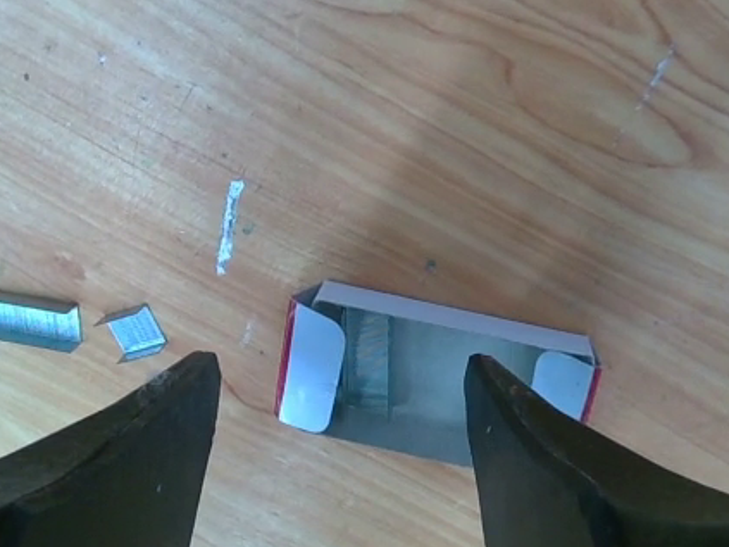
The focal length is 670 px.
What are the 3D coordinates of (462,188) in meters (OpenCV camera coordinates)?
(0.023, -0.019, 0.155)

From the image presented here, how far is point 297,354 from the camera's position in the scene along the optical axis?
163 mm

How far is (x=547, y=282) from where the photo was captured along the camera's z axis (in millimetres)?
162

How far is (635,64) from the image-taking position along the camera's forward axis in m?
0.14

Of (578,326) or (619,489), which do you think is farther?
(578,326)

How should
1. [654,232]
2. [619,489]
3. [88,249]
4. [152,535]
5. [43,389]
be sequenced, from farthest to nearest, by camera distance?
[43,389] > [88,249] > [654,232] > [152,535] > [619,489]

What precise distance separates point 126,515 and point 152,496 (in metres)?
0.01

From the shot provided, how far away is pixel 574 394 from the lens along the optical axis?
0.16 metres

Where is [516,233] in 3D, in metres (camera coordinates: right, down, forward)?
(0.036, -0.009, 0.158)

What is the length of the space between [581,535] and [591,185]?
9.8cm

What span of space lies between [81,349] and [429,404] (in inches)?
3.93

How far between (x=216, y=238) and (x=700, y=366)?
125mm

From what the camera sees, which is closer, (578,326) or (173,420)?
(173,420)

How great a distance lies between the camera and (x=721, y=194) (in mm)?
147

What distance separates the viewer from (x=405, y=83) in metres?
0.15

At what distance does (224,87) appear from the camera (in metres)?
0.15

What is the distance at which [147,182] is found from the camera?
167 millimetres

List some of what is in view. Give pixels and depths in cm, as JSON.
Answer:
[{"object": "open rectangular cardboard box", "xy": [417, 373], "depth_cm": 17.0}]
